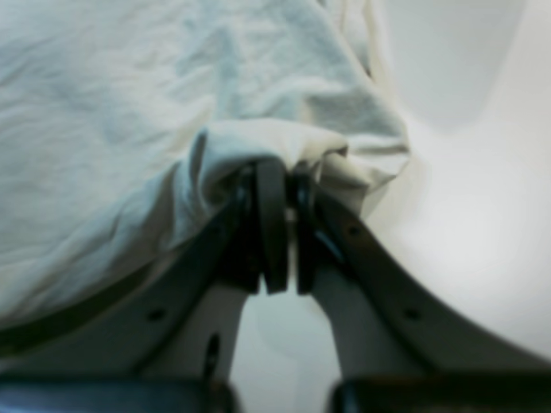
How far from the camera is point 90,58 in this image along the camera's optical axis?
0.708 feet

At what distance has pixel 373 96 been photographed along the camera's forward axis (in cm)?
16.6

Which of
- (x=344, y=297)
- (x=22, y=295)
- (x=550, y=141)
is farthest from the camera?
(x=550, y=141)

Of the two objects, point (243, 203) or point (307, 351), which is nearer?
point (243, 203)

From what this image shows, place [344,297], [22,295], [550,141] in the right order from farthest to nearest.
[550,141] → [22,295] → [344,297]

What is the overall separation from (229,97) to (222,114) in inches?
0.47

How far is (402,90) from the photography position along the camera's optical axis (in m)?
0.23

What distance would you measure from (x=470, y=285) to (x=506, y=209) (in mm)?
61

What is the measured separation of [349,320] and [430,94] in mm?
219

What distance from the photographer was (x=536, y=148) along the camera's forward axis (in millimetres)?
221

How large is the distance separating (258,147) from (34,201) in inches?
6.00

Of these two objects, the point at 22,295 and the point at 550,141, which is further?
the point at 550,141

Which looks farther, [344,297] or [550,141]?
[550,141]

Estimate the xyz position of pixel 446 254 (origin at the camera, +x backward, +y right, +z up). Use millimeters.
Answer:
(-193, 107, -30)

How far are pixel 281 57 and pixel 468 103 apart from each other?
0.15 meters

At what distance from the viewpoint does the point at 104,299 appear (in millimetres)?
168

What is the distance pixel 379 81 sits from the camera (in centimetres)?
23.6

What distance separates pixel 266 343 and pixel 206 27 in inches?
8.24

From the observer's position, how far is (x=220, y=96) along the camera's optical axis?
203 mm

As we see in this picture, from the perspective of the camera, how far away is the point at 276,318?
179mm

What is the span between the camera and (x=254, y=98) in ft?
0.63

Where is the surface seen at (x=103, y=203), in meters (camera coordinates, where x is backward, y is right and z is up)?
(-0.184, -0.099, 0.001)

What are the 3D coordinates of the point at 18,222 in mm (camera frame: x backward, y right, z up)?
(-180, -144, -9)
